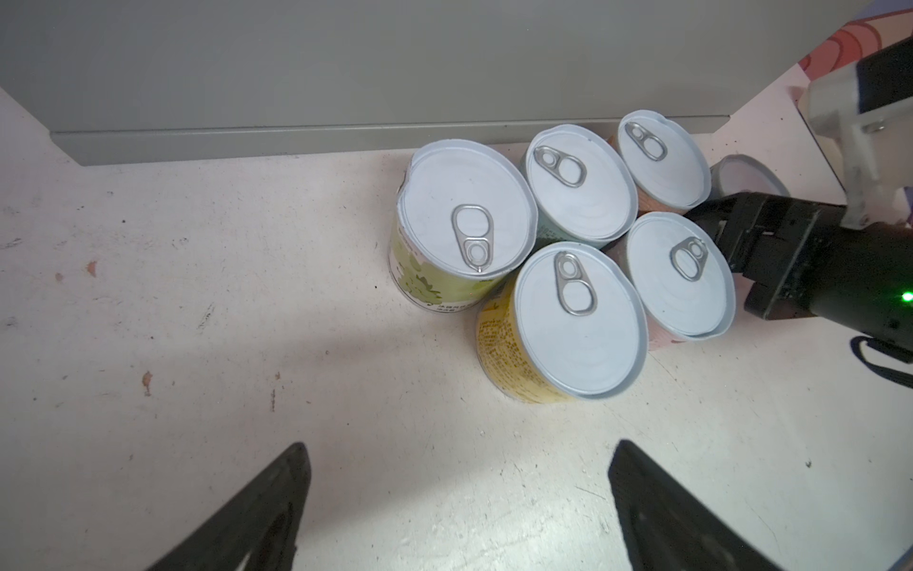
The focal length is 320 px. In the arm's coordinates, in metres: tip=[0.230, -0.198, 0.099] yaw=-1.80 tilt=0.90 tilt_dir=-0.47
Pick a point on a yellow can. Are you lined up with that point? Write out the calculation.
Yellow can: pixel (562, 319)
Going straight down, the gripper lands at: (408, 447)
Gap right in the image: about 0.061 m
Gap up in the image: about 0.054 m
Image right, in the arm's axes = (cos(yaw), sin(yaw)) = (cos(-1.80), sin(-1.80)) = (-0.227, -0.974)
Image up, in the arm's axes = (-sin(yaw), cos(yaw)) = (0.974, -0.227)
Move = gap right * image right + gap up * image up = 0.061 * (-0.227, -0.974) + 0.054 * (0.974, -0.227) = (0.039, -0.072) m
Target = tip + move = (0.230, -0.198) + (0.039, -0.072) = (0.269, -0.270) m
Distance to move = sqrt(0.039^2 + (-0.072)^2) = 0.082 m
Lined up (within 0.02 m)? 0.082 >= 0.02, so no
